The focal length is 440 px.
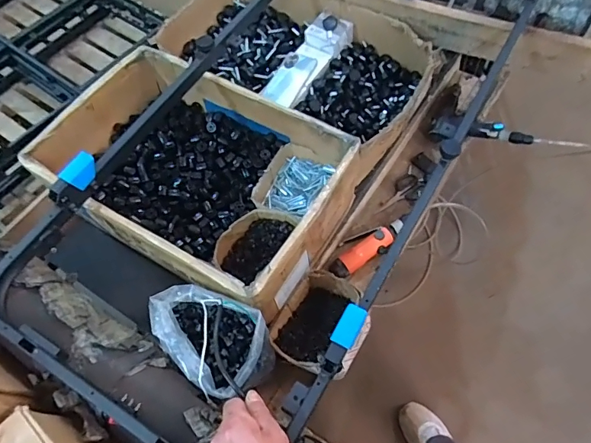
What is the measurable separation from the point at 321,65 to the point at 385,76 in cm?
15.1

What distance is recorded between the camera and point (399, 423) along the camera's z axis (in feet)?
4.23

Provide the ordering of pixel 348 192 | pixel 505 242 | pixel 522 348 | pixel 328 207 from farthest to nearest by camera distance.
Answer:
pixel 505 242
pixel 522 348
pixel 348 192
pixel 328 207

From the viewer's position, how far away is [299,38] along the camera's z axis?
3.658ft

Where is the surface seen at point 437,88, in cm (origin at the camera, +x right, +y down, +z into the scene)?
(35.3, -33.0, 108.8)

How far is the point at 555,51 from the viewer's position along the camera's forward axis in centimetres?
90.2

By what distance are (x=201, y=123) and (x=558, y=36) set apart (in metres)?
0.75

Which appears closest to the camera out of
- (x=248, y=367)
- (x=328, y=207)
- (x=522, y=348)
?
(x=248, y=367)

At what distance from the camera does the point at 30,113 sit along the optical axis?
6.463ft

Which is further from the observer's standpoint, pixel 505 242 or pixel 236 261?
pixel 505 242

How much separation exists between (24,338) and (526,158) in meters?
1.72

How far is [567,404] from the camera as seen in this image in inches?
52.52

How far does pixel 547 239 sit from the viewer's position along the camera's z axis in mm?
1628

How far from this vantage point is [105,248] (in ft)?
3.11

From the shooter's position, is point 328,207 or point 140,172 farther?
point 140,172

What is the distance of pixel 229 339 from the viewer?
669 mm

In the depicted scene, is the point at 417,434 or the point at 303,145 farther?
the point at 417,434

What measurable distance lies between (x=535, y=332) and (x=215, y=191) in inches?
45.55

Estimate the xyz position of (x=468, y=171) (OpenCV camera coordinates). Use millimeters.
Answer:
(723, -206, 1816)

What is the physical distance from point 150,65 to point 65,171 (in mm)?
386

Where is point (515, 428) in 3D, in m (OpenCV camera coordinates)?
(0.688, 0.645, 1.337)

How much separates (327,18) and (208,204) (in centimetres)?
53.1

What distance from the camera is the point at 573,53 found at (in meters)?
0.90
